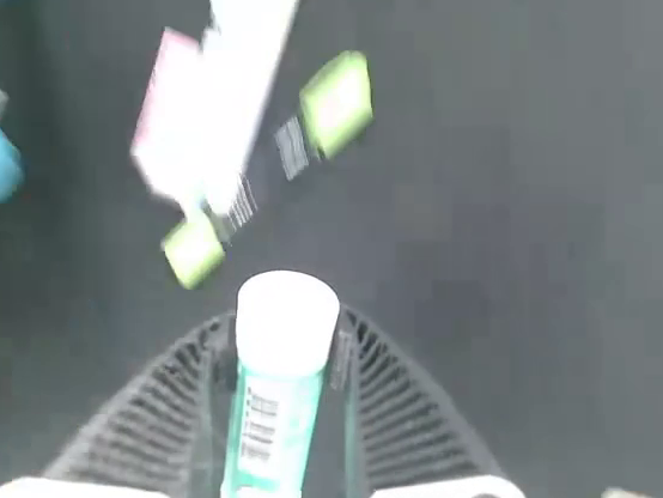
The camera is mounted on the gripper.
> How far does the spot at 354,153 lie from the point of view of this shot?
(A) 19.4cm (B) 30.3cm
(B) 30.3cm
> Find the depth of the white-capped teal pen seen at 277,393.
(A) 19.6cm (B) 11.9cm
(B) 11.9cm
> Can you estimate how far the white-capped teal pen seen at 277,393 is from the highlighter seen at 272,166?
(A) 18.6cm (B) 34.4cm
(A) 18.6cm
